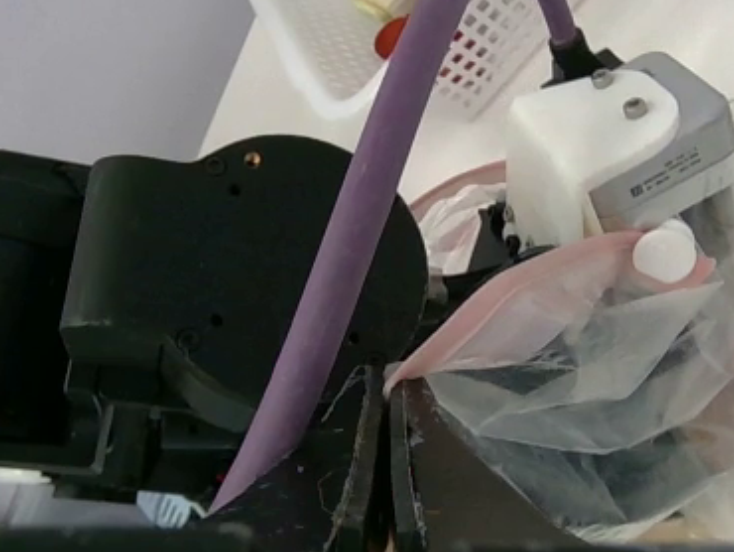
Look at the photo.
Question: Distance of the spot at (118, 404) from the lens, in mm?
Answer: 185 mm

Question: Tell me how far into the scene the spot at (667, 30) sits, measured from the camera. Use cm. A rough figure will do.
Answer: 41 cm

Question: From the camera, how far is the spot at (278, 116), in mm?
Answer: 672 mm

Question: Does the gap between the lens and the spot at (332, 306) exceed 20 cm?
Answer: No

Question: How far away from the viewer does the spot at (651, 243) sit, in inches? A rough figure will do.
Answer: 8 in

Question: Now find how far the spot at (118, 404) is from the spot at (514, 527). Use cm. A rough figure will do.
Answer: 13 cm

